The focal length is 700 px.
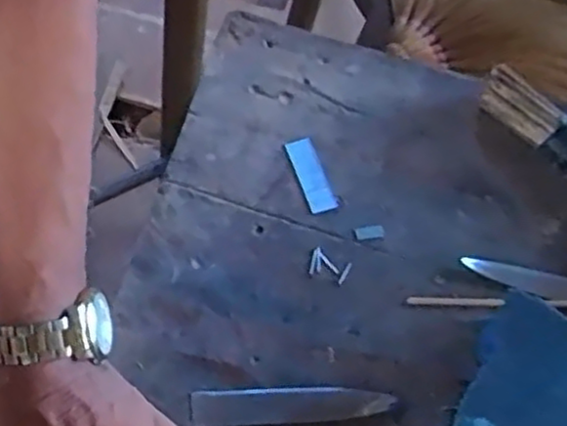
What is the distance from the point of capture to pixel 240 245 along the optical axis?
51.2 cm

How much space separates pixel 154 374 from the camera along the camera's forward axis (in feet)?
1.501

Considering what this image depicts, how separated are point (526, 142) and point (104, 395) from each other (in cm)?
37.4

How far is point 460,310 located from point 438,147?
0.129 m

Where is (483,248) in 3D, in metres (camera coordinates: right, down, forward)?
(0.139, 0.028, 0.544)

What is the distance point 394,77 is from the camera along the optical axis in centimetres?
59.1

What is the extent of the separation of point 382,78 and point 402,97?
0.022 metres

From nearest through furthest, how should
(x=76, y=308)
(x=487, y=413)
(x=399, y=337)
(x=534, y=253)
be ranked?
(x=76, y=308)
(x=487, y=413)
(x=399, y=337)
(x=534, y=253)

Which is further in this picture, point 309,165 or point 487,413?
point 309,165

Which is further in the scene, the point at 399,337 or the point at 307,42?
the point at 307,42

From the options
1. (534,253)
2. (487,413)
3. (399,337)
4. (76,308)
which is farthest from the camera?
(534,253)

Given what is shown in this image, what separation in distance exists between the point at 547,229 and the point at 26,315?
0.386 m

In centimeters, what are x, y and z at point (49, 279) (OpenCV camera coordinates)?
(-12.5, 3.5, 35.6)

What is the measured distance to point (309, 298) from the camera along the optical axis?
1.654ft

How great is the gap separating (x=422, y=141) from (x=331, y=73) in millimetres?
88

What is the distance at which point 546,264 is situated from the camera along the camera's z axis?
0.552m

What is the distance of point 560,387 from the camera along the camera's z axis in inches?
18.21

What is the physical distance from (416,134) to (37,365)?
1.137 feet

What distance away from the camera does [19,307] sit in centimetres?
35.2

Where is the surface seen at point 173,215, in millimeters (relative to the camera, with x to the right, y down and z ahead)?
(-82, 2, 510)

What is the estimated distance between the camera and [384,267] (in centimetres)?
52.4

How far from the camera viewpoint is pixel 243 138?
0.550 metres

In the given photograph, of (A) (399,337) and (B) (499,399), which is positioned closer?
(B) (499,399)
